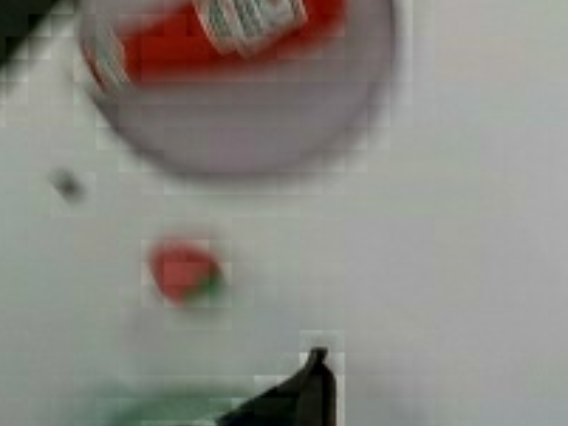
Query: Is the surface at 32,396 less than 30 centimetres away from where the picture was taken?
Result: No
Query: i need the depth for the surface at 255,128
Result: Looks like 59.8 centimetres.
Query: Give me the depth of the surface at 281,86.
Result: The depth is 59.8 centimetres.
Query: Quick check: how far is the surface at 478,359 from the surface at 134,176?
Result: Somewhere around 26.4 centimetres.
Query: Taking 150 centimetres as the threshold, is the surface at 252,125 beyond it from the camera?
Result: No
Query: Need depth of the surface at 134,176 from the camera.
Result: It's about 61.4 centimetres away.
